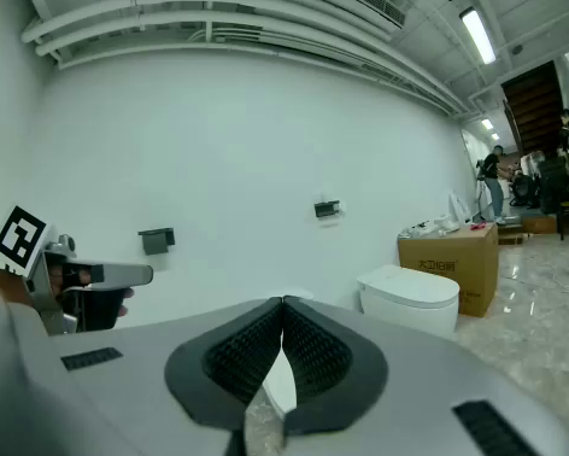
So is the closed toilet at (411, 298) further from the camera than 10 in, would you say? Yes
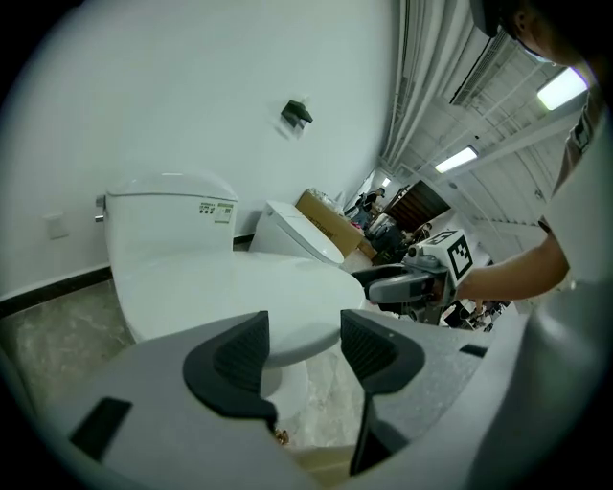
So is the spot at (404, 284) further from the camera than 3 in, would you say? Yes
